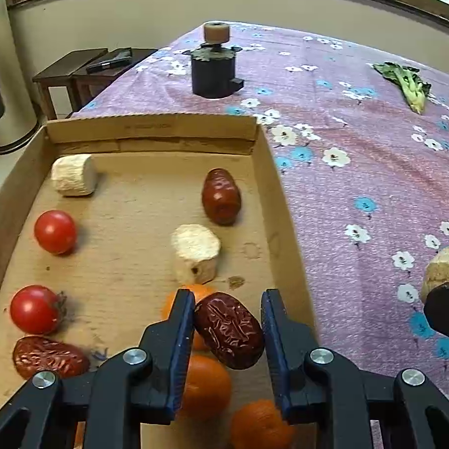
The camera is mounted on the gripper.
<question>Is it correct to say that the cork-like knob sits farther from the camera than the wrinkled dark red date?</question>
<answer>Yes</answer>
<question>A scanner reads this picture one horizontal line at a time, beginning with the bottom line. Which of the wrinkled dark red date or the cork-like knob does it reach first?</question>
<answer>The wrinkled dark red date</answer>
